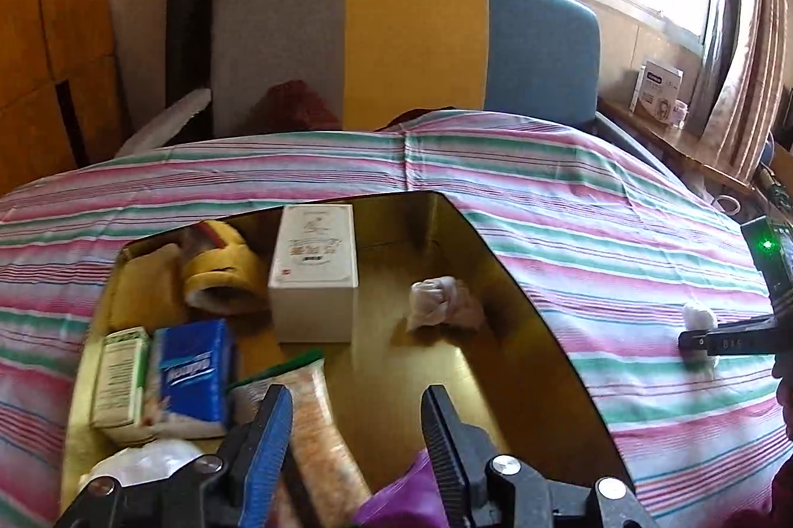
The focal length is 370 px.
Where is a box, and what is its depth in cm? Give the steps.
Location: (311, 286)
Opposite edges: (270, 273), (357, 273)
Size in pixels = 357 - 270 = 87 px
Real size: about 5.2 cm
Distance = focal length * real size / size in pixels = 370 * 5.2 / 87 = 22.1 cm
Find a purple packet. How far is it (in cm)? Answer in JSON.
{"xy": [409, 509], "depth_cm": 13.7}
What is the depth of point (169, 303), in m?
0.229
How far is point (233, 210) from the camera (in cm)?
36.9
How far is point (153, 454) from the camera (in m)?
0.154
